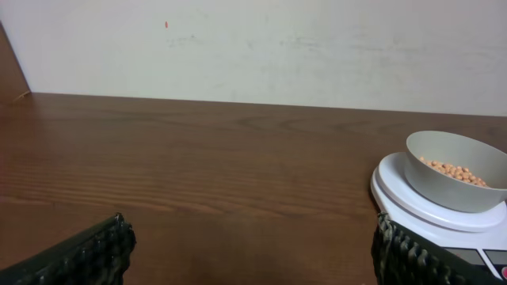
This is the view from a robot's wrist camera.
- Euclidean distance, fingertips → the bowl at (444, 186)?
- I'd put it at 27.4 cm.
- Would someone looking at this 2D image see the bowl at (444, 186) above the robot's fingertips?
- Yes.
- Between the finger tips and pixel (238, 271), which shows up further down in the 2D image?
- Pixel (238, 271) is further down in the 2D image.
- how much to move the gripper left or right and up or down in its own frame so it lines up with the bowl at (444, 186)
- Move the gripper 20.5 cm to the right and 9.2 cm down.
